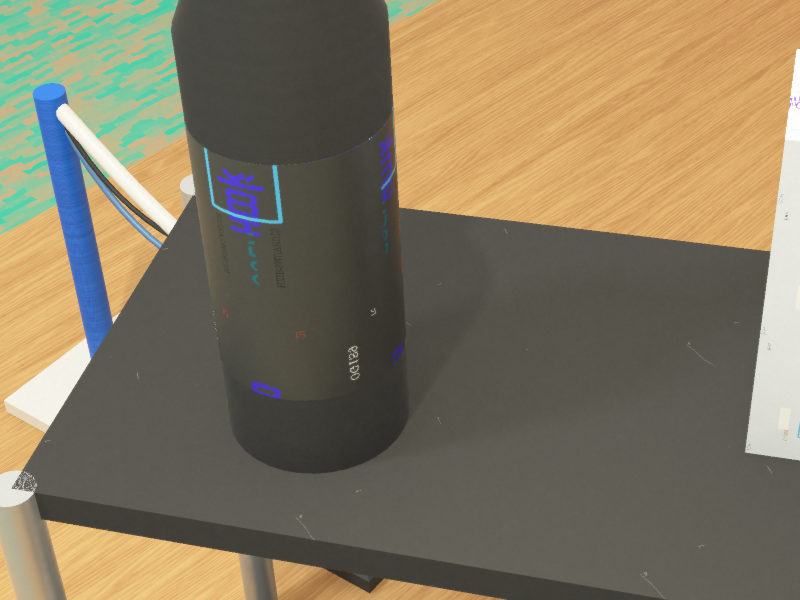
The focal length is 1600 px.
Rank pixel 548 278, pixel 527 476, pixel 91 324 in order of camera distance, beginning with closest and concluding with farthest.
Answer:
1. pixel 527 476
2. pixel 548 278
3. pixel 91 324

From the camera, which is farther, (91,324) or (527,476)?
(91,324)

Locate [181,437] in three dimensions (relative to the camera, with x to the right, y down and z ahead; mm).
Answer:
(-91, 57, 665)

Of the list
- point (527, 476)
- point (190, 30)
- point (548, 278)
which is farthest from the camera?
point (548, 278)

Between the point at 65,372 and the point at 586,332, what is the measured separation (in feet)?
1.930

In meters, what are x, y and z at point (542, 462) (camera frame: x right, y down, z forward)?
(0.057, 0.066, 0.645)

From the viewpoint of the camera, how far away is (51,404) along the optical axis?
1.163 m

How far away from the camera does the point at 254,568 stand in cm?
97.7

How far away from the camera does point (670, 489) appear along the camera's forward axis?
0.630 metres

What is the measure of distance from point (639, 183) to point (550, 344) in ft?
2.288

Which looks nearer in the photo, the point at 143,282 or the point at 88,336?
the point at 143,282

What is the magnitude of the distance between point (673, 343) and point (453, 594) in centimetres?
38.0

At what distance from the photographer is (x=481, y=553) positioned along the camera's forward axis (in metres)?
0.608

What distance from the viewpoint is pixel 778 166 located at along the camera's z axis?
1.384 metres

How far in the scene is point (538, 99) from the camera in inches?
58.50

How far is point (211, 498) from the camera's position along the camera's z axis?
63.7cm

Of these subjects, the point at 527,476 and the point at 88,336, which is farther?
the point at 88,336

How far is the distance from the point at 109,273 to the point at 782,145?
1.952 feet

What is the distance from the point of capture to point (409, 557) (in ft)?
1.999

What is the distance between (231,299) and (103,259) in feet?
2.442

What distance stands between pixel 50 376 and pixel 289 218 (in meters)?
0.666

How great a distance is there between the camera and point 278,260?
1.895 feet

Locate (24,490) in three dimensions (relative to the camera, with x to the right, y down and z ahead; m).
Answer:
(-0.152, 0.077, 0.645)
